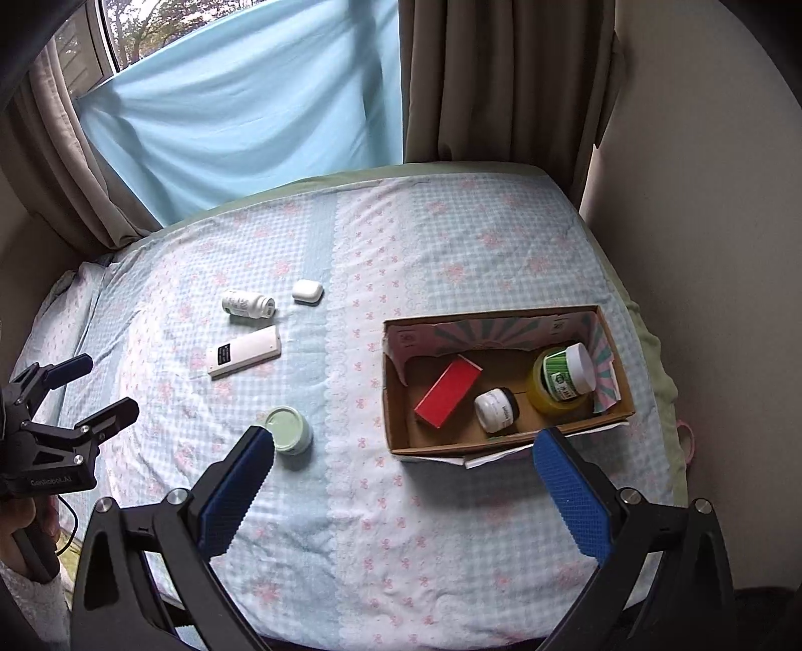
How far is the cardboard box located at (396, 426) to the small white jar located at (496, 411), in mm?

About 128 millimeters.

distance from camera to the cardboard box located at (396, 426), in mm?

Somewhere near 369 millimeters.

Looking at the red carton located at (447, 393), how wide is it, in mm?

That'd be about 44 millimeters.

Measure the green-labelled tub located at (567, 381) to the red carton located at (447, 393), straight line. In mm, please.

Best guess: 160 millimeters.

